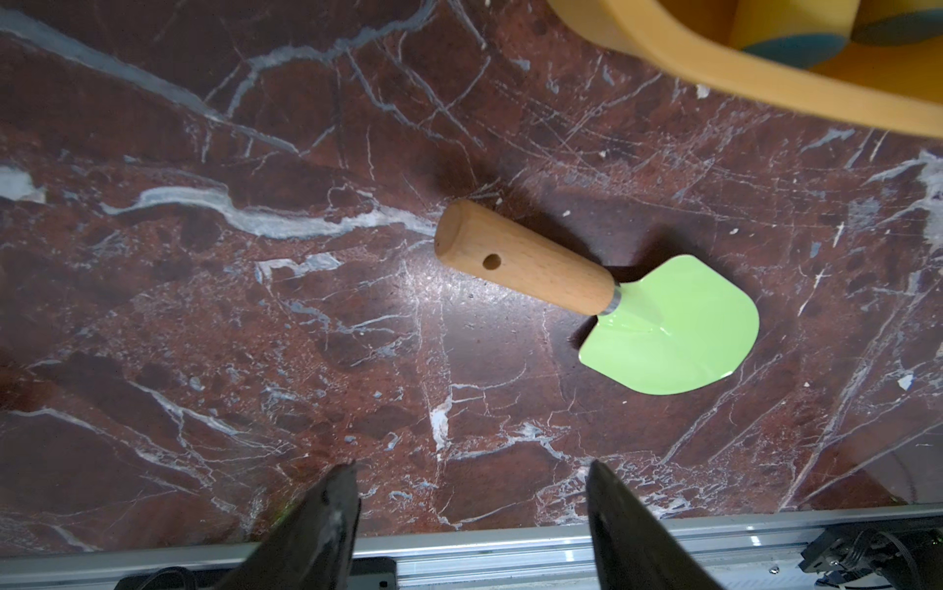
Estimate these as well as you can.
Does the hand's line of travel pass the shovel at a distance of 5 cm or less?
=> No
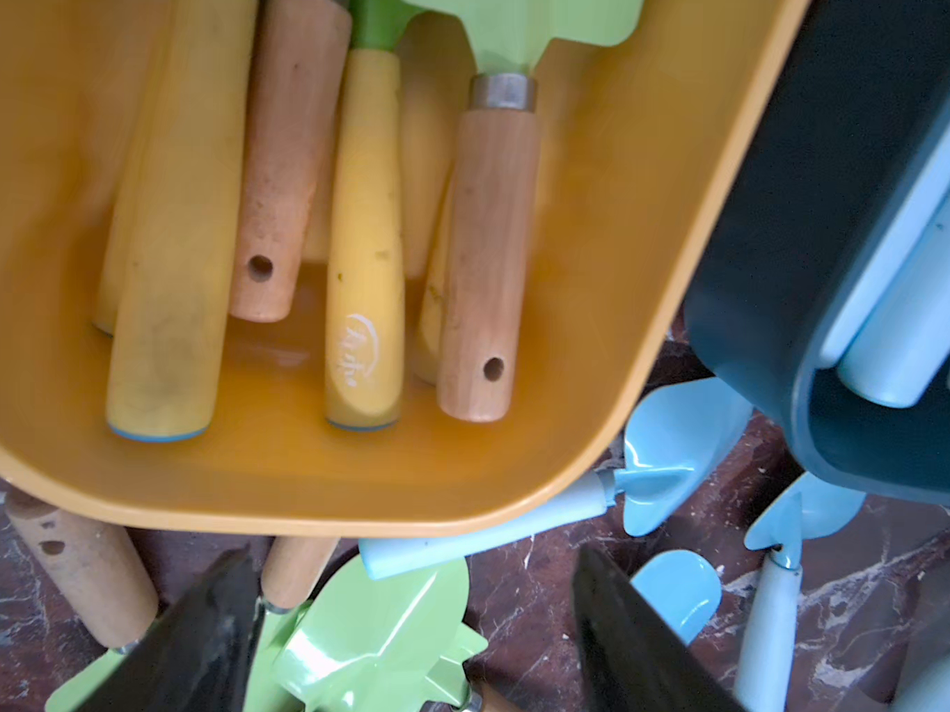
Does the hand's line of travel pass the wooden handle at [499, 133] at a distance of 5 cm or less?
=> No
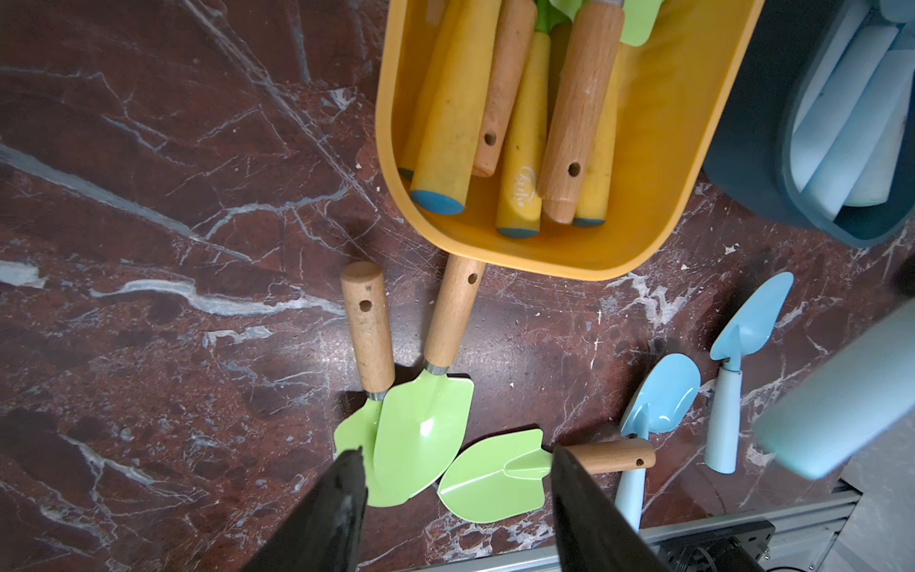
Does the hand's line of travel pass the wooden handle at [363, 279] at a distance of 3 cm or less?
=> No
